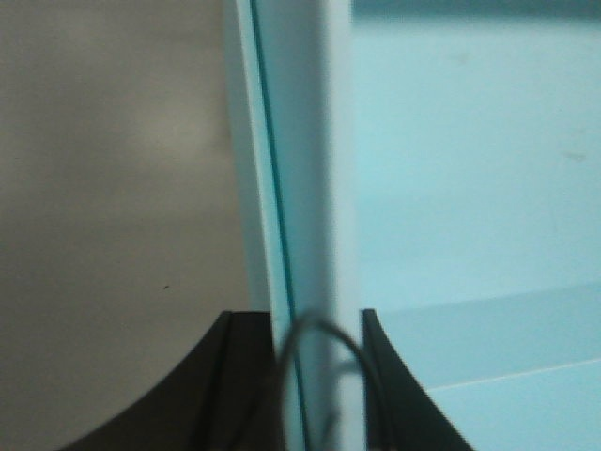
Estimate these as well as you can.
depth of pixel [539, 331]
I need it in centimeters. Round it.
about 22 cm
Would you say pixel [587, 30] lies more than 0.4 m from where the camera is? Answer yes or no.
no
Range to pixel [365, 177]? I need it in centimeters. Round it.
about 21 cm
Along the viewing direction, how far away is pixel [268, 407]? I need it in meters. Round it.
about 0.07 m
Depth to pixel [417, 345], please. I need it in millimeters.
about 211 mm
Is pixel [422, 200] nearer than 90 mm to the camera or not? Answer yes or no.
no
